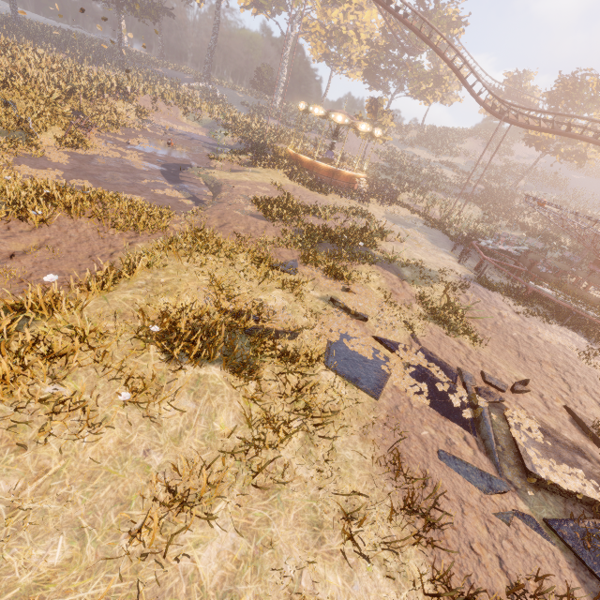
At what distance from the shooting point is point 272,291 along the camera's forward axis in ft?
26.0

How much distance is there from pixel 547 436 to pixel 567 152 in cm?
4620

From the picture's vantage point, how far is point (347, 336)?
7.76 m

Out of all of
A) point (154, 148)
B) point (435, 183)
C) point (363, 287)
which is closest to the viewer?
point (363, 287)

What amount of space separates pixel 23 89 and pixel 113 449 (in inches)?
839

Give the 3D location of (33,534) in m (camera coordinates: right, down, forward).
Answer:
(-2.74, 2.41, 3.08)

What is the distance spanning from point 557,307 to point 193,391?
15995mm

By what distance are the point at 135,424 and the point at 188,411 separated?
2.45 ft

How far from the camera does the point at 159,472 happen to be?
12.7 ft

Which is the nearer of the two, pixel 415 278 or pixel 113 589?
pixel 113 589

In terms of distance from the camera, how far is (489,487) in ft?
16.8

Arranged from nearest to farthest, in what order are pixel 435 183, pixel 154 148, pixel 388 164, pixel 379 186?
pixel 154 148 → pixel 379 186 → pixel 435 183 → pixel 388 164

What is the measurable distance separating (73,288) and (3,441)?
319cm

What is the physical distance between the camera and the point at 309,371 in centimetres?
629

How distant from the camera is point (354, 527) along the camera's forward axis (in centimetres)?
405

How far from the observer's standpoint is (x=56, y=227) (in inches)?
298

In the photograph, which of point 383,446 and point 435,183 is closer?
point 383,446

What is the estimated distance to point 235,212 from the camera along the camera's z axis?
12484 millimetres

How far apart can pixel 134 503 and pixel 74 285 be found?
435 centimetres

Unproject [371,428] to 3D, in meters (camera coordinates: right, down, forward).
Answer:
(1.32, 2.37, 5.51)

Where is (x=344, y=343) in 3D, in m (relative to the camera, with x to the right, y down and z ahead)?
(1.10, 1.08, 7.44)

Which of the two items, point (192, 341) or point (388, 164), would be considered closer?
point (192, 341)

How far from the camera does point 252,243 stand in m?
10.4
